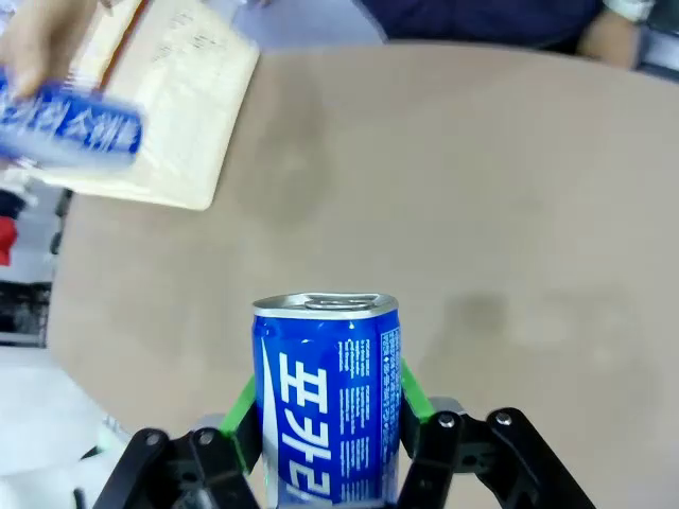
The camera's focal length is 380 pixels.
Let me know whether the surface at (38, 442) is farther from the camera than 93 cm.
yes
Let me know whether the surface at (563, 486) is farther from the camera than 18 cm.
no
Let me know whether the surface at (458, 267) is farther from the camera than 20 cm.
yes
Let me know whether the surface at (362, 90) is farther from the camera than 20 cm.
yes
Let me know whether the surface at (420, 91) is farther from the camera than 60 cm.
no
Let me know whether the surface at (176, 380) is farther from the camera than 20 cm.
yes
